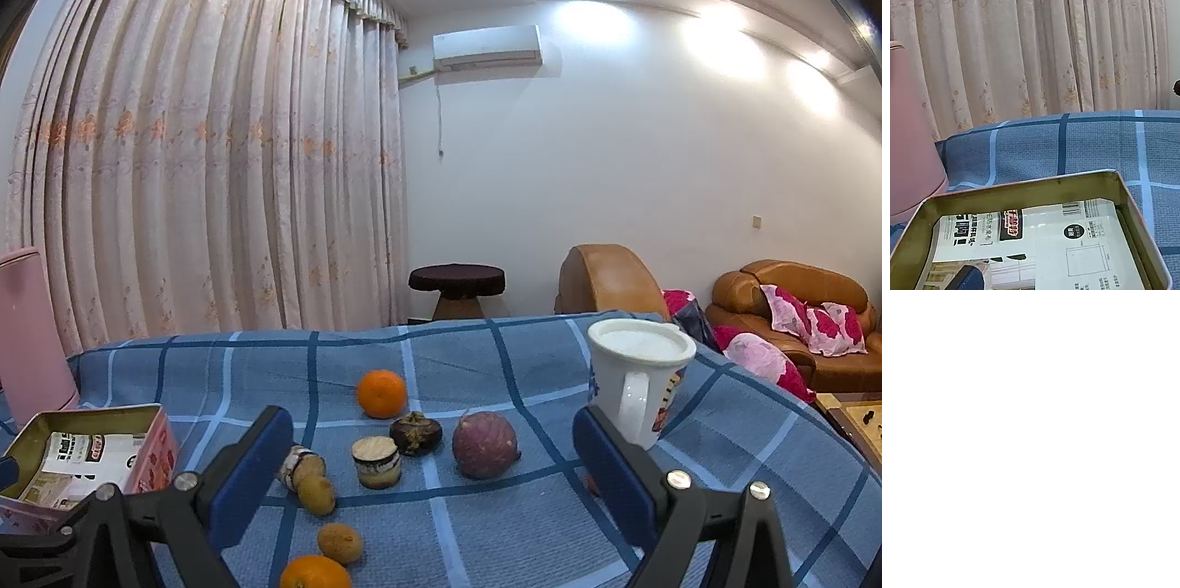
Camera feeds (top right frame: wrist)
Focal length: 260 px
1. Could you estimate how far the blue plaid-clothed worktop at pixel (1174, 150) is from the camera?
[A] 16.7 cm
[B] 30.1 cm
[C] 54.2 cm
B
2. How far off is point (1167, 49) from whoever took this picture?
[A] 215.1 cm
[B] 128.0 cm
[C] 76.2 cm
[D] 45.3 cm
A
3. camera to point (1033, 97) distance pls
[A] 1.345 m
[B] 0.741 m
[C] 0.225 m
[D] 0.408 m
A
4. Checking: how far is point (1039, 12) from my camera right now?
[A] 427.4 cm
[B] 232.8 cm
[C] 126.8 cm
C
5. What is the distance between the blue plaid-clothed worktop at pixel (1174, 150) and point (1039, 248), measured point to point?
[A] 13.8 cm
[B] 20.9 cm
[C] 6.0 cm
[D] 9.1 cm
B
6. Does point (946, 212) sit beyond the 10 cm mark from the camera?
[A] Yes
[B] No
A
